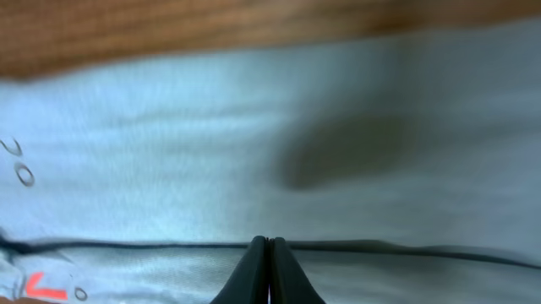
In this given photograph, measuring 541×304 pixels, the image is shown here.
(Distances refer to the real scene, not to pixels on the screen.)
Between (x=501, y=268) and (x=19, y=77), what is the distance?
0.810ft

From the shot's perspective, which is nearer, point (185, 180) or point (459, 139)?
point (459, 139)

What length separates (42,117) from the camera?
14.9 centimetres

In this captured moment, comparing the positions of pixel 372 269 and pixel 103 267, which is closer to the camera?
pixel 372 269

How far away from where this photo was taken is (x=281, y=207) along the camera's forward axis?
0.130m

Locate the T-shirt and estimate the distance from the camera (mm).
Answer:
(254, 153), 123 mm

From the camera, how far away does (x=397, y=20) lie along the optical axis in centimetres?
9.0

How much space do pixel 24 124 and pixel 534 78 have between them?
0.768 ft

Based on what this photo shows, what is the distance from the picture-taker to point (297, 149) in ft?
0.385

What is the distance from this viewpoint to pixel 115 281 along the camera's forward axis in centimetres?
18.5

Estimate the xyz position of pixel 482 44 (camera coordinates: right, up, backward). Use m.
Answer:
(0.068, 0.034, -0.086)

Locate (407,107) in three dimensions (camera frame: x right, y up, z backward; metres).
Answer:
(0.051, 0.016, -0.100)

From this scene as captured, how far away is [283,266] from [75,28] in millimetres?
137

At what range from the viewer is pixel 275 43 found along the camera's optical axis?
0.339 ft

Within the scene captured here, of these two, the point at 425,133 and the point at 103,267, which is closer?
the point at 425,133

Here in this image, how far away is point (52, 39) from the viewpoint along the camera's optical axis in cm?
13.0

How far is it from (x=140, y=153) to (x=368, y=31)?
11.8 cm

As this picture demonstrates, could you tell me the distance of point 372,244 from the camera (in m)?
0.125
